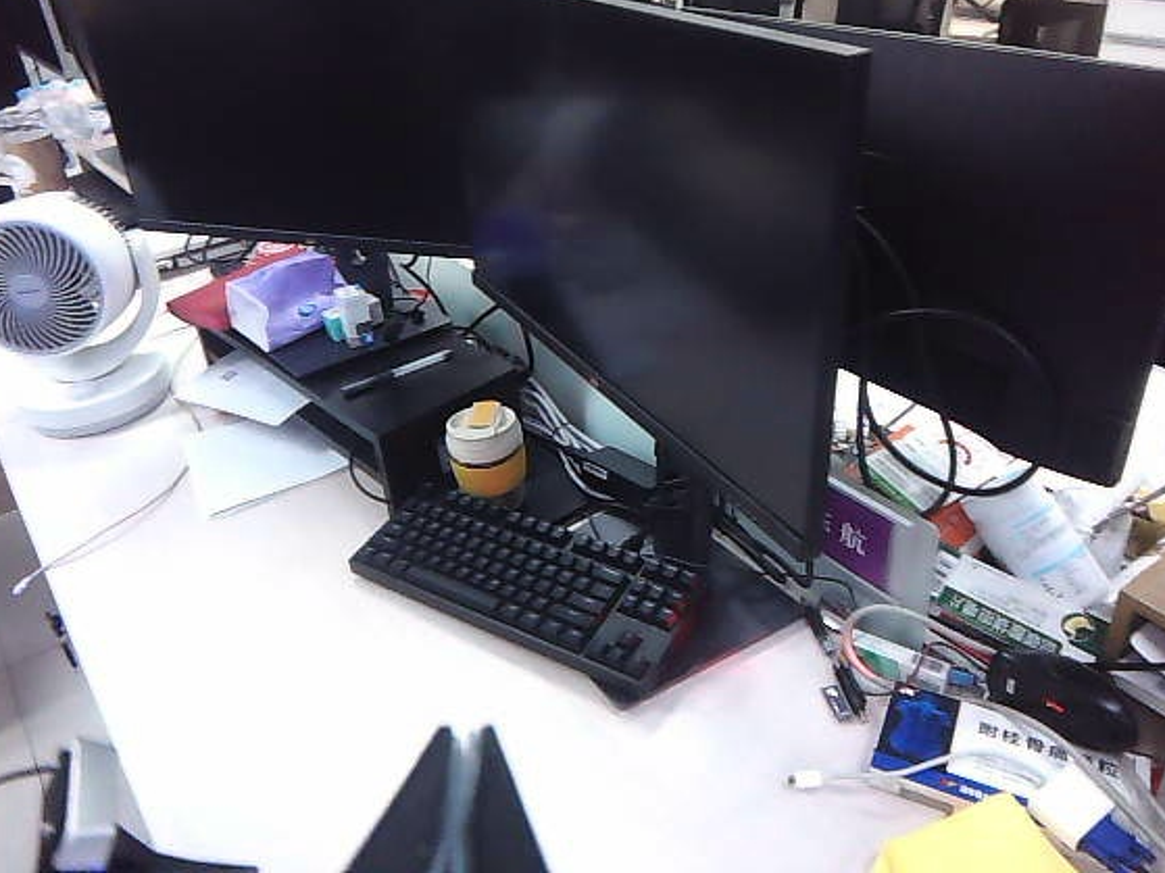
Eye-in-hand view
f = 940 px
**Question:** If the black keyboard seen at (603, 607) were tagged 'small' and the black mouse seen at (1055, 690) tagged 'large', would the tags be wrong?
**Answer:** yes

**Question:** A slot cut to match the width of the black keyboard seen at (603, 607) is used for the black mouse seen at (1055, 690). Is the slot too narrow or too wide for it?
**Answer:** too wide

